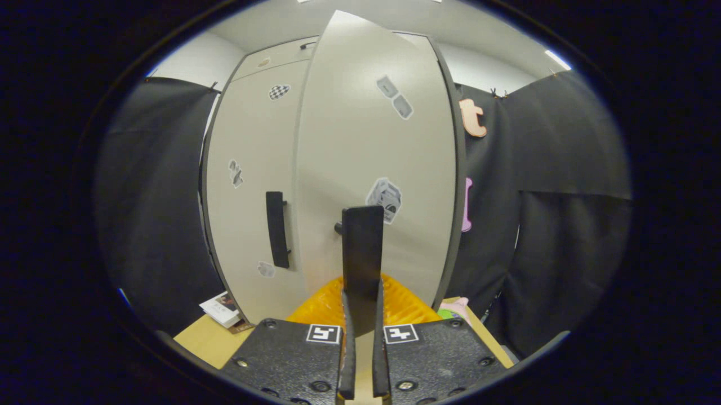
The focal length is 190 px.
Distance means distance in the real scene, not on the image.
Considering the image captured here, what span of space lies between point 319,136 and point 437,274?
35.0 cm

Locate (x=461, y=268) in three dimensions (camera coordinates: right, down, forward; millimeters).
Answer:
(579, 408, 879)

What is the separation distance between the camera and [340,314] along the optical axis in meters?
0.08

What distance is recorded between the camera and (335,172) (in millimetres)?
273

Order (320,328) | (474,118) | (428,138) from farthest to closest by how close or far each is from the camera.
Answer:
(474,118), (428,138), (320,328)

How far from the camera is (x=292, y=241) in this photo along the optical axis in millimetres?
305

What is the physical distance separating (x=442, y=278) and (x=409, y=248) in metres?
0.11

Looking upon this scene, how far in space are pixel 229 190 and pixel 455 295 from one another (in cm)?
125.4

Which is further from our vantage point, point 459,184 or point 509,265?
point 509,265

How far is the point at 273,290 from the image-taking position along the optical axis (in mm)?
329

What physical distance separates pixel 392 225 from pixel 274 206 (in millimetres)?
192

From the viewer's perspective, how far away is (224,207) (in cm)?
29.4

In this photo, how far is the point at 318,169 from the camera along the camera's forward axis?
10.72 inches

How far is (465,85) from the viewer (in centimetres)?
74.6

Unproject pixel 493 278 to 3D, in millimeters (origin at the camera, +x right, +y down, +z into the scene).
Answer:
(862, 532, 852)

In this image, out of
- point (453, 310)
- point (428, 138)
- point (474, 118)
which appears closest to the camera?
point (428, 138)

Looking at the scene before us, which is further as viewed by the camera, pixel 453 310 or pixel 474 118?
pixel 474 118

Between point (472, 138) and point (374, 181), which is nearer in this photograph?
point (374, 181)

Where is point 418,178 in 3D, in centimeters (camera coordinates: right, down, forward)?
(9.0, -5.1, 27.0)

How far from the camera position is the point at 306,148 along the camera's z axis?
0.883ft

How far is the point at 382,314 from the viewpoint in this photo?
83 millimetres

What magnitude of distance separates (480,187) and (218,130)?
1.10 metres

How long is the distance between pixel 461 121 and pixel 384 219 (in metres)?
0.24
